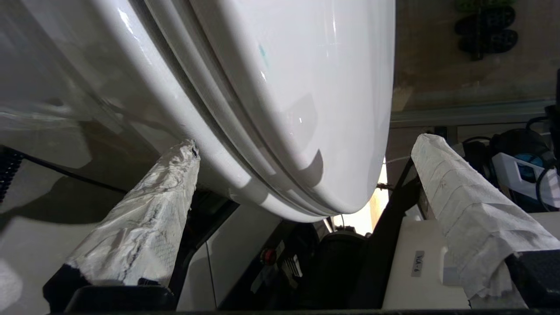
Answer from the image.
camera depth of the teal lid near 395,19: No teal lid in view.
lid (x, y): 306,109
